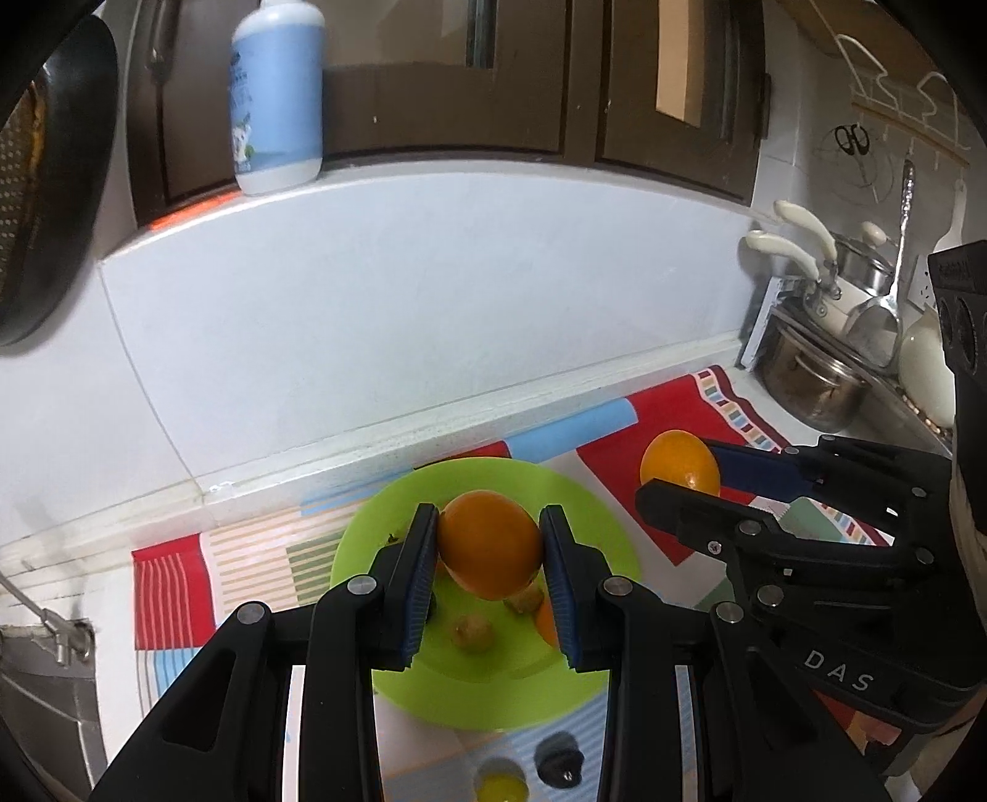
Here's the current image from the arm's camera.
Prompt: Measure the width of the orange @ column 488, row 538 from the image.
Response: 3.4 centimeters.

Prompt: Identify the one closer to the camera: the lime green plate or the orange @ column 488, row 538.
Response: The orange.

